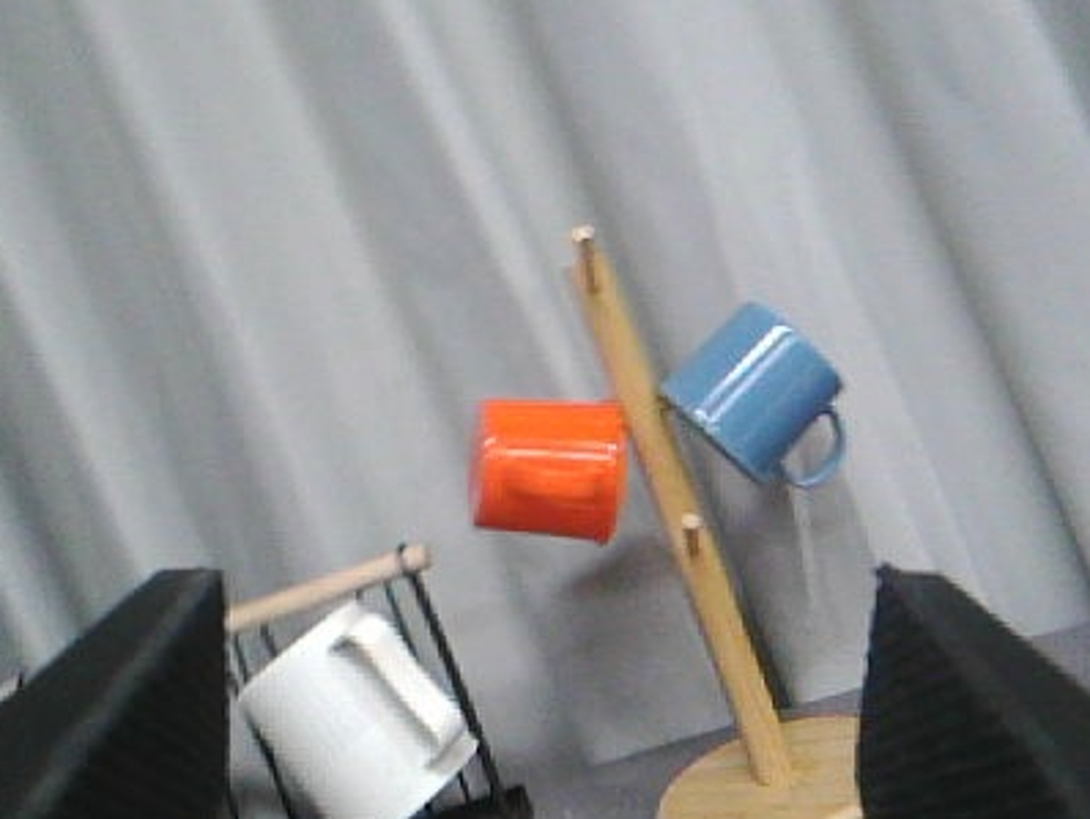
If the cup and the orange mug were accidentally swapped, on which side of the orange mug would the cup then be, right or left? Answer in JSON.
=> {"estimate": "right"}
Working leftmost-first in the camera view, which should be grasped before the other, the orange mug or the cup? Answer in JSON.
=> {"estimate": "the cup"}
